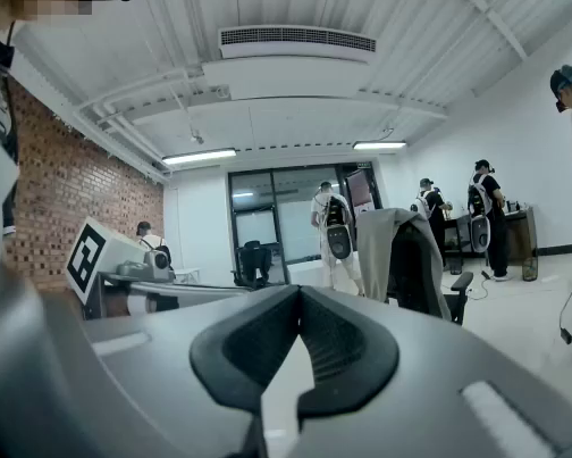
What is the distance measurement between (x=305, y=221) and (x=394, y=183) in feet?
7.34

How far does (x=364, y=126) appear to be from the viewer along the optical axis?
2.61 m

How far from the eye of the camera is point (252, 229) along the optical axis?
349.3cm

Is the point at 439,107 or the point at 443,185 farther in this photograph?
the point at 443,185

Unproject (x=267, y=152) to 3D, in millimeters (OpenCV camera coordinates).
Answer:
(-392, -1502, 3191)

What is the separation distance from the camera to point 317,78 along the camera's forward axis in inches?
49.36

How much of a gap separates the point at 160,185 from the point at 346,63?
371.3 centimetres

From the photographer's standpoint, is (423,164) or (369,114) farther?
(423,164)

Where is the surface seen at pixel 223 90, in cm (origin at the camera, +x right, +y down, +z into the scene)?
(-77.0, -156.5, 155.3)

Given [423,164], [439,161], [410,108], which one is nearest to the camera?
[410,108]

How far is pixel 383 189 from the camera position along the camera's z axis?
3.45m

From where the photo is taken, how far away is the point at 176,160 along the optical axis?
2.31 meters

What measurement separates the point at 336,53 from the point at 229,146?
2.41m

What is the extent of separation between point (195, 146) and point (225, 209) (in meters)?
1.28

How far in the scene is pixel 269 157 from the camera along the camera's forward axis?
318.6 centimetres

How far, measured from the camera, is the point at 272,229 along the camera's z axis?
351.5 centimetres

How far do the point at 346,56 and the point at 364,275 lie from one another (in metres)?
1.79

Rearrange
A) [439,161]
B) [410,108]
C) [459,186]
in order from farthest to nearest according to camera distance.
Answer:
[439,161] → [459,186] → [410,108]

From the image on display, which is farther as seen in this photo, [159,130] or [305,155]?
[305,155]

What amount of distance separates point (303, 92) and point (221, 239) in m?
2.69

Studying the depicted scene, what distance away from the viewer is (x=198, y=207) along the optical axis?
10.286 ft

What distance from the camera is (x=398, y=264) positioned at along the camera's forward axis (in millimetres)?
802

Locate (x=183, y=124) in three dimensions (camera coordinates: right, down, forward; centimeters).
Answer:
(-153.8, -146.1, 203.6)
